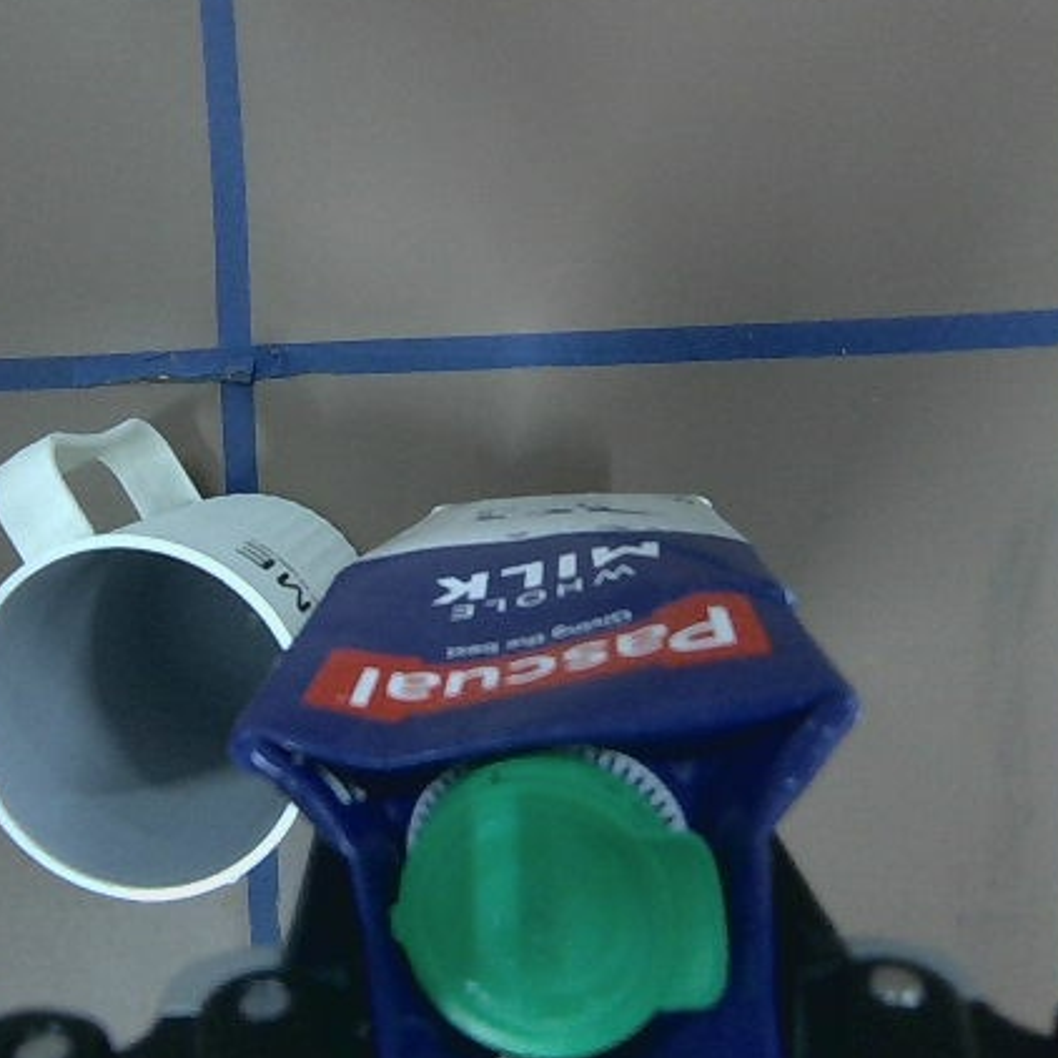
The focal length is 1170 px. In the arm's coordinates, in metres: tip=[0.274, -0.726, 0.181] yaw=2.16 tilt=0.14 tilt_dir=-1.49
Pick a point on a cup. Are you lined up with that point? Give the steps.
Cup: pixel (114, 663)
Spot straight below the gripper: (542, 883)
Offset right in the image ≈ -0.125 m
Offset up in the image ≈ -0.002 m
Image right, in the arm's axes = (cos(yaw), sin(yaw)) = (cos(2.16), sin(2.16)) = (-0.556, 0.831)
Image up, in the arm's axes = (-sin(yaw), cos(yaw)) = (-0.831, -0.556)
Move = offset right * image right + offset up * image up = -0.125 * (-0.556, 0.831) + (-0.002) * (-0.831, -0.556) = (0.071, -0.103) m
Target = tip + move = (0.274, -0.726) + (0.071, -0.103) = (0.345, -0.829) m
Length of the move = sqrt(0.071^2 + (-0.103)^2) = 0.125 m
Lined up (within 0.02 m)? 0.125 >= 0.02, so no
